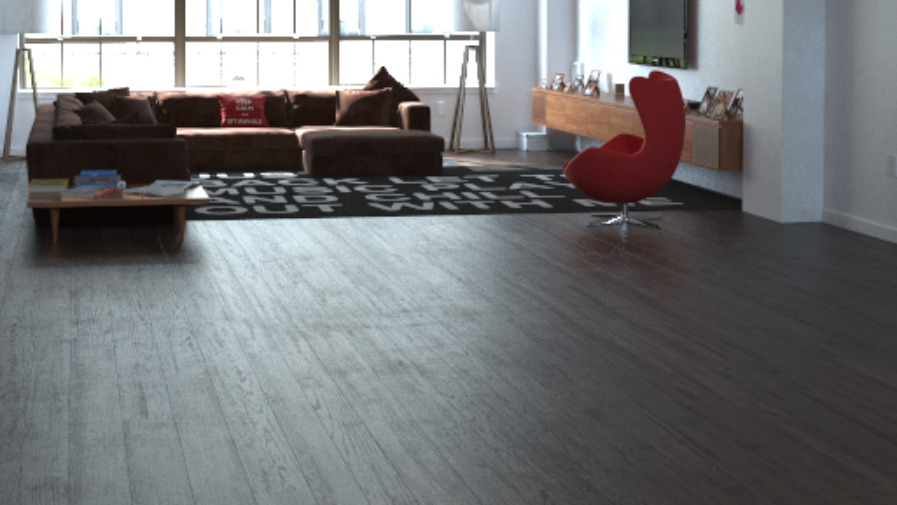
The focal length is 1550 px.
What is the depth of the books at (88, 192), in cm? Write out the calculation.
Opposite edges: (61, 194), (122, 191)
Real span: about 38.0 cm
Span in the image = sqrt((122 - 61)^2 + (194 - 191)^2) = 61 px
Depth = focal length * real span / span in the image = 1550 * 38.0 / 61 = 965.6 cm
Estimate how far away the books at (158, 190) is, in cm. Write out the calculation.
Opposite edges: (124, 189), (188, 188)
Real span: about 40.1 cm
Span in the image = sqrt((188 - 124)^2 + (189 - 188)^2) = 64 px
Depth = focal length * real span / span in the image = 1550 * 40.1 / 64 = 971.2 cm
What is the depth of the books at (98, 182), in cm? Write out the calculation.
Opposite edges: (75, 183), (129, 184)
Real span: about 35.5 cm
Span in the image = sqrt((129 - 75)^2 + (184 - 183)^2) = 54 px
Depth = focal length * real span / span in the image = 1550 * 35.5 / 54 = 1019.0 cm
